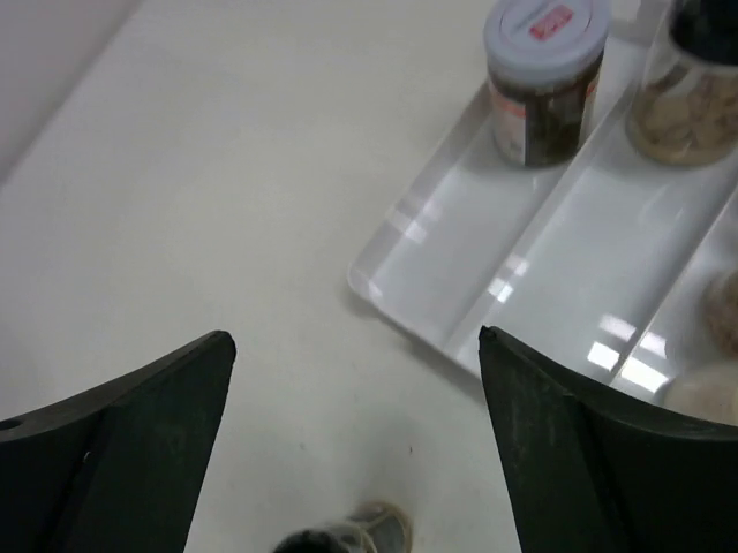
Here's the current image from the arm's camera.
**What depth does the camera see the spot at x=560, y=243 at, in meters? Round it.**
~0.29 m

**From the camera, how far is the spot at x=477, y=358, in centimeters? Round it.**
~28 cm

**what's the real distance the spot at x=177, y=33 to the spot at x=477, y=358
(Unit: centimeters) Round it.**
~46 cm

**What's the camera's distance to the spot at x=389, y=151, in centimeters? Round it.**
~35 cm

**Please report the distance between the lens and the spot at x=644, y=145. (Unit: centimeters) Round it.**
~28 cm

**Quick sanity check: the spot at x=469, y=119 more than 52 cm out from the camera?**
No

